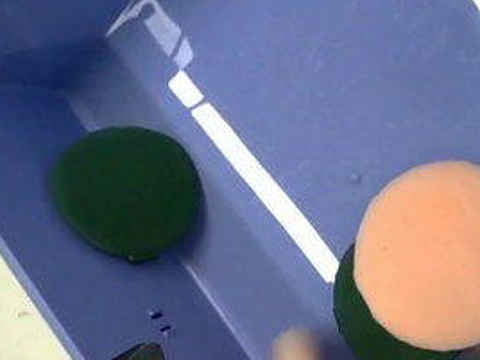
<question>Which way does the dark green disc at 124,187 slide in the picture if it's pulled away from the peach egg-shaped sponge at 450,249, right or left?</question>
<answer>Left.</answer>
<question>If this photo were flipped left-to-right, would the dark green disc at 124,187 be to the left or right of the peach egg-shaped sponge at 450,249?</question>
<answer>Right.</answer>
